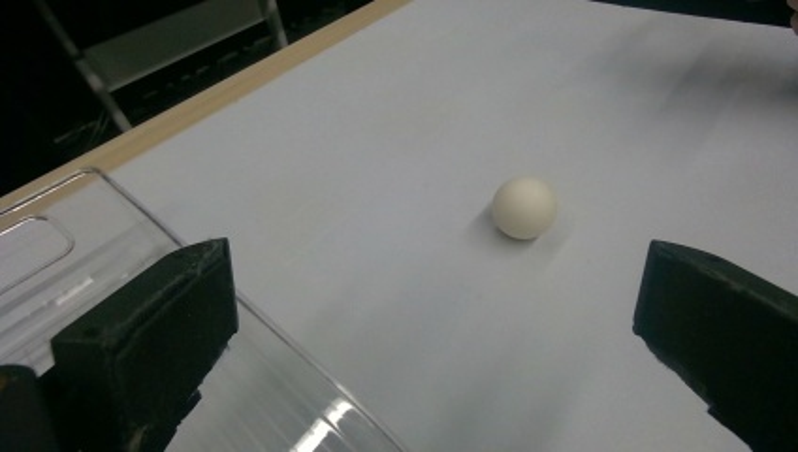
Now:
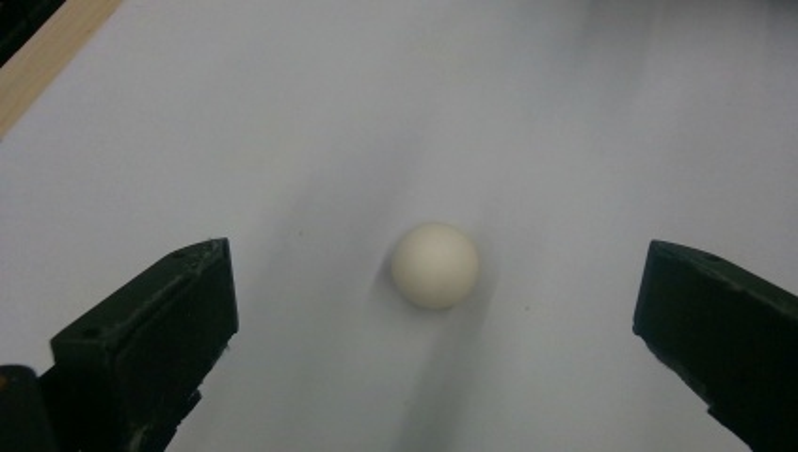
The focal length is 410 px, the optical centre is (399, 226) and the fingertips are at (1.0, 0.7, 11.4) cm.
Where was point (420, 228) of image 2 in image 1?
[516, 179]
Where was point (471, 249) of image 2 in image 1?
[550, 194]
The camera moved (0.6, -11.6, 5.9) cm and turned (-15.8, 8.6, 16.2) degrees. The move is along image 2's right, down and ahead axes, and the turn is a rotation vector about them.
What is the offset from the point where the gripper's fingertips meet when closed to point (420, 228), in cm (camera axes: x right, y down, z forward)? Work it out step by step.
In image 1: (516, 179)
Lens distortion: small
Without the rotation = (516, 179) rotated by (15.8, -8.6, -16.2) degrees = (424, 37)
Shift in y = 37 - 228 = -191 px
Pixels from centre = 37 - 226 = -189 px
Depth = (focal length * move down - pixels from centre * move ahead) / shift = (410 * (-11.6) - (-189) * 5.9) / (-191) = (-4756 - (-1115.1)) / (-191) = -3640.9 / (-191) = 19.1 cm
Right of the camera = (x - centre x) * depth / focal length = (420 - 399) * 19.1 / 410 = 1.0 cm
Down from the camera = (y - centre y) * depth / focal length = (228 - 226) * 19.1 / 410 = 0.1 cm
Offset = (right, down, depth) - fingertips = (1.0, 0.1, 19.1) - (1.0, 0.7, 11.4) = (0.0, -0.6, 7.7) cm
If I closed now, would that point be between the fingertips? no
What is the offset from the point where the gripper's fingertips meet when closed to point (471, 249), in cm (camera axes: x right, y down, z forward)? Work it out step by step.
In image 1: (550, 194)
Lens distortion: small
Without the rotation = (550, 194) rotated by (15.8, -8.6, -16.2) degrees = (461, 45)
Shift in y = 45 - 249 = -204 px
Pixels from centre = 45 - 226 = -181 px
Depth = (focal length * move down - pixels from centre * move ahead) / shift = (410 * (-11.6) - (-181) * 5.9) / (-204) = (-4756 - (-1067.9)) / (-204) = -3688.1 / (-204) = 18.1 cm
Right of the camera = (x - centre x) * depth / focal length = (471 - 399) * 18.1 / 410 = 3.2 cm
Down from the camera = (y - centre y) * depth / focal length = (249 - 226) * 18.1 / 410 = 1.0 cm
Offset = (right, down, depth) - fingertips = (3.2, 1.0, 18.1) - (1.0, 0.7, 11.4) = (2.2, 0.3, 6.7) cm
If I closed now, would that point be between the fingertips? no
